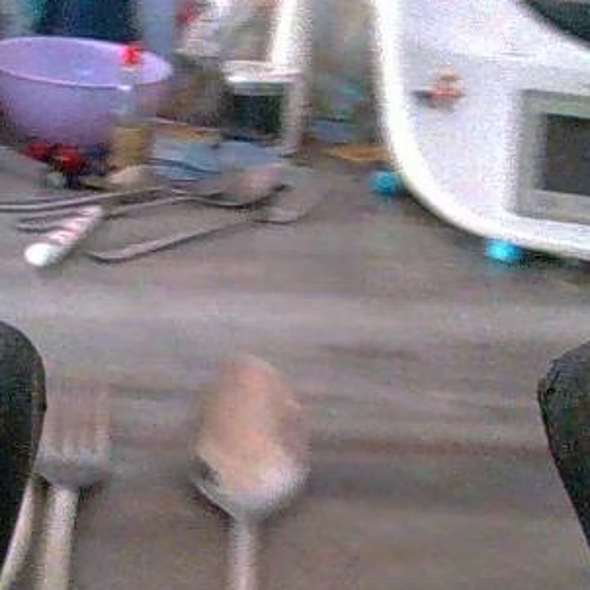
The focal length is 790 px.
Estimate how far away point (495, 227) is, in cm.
45.7
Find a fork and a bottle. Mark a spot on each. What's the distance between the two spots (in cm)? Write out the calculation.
Fork: at (71, 465), depth ≈ 25.9 cm
Bottle: at (131, 129), depth ≈ 54.2 cm
Difference in the image plane ≈ 18.0 cm
Depth difference = 54.2 − 25.9 = 28.3 cm
Straight-line distance = √(difference in the image plane² + depth difference²) = √(18.0² + 28.3²) = 33.5 cm
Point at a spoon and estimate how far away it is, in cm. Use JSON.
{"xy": [254, 426], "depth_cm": 28.0}
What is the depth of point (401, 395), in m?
0.33
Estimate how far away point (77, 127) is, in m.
0.55
